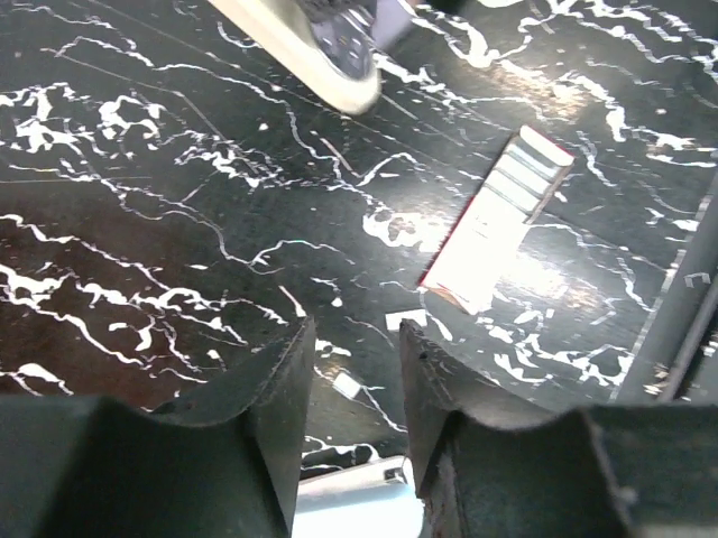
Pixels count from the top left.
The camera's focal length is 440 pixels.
**Tell me how far it is between the spot at pixel (190, 202) and the spot at pixel (295, 426). (in inches) Leave out the unit.**
8.7

**Give me the depth of the spot at pixel (190, 202). (in inches) Leave out the unit.**
11.4

**Which sits in front relative to the camera, the spot at pixel (553, 158) or the spot at pixel (295, 426)?**
spot at pixel (295, 426)

**Checking: how far is the spot at pixel (136, 311) from the spot at pixel (376, 487)? (in inches) Leave out the unit.**
7.6

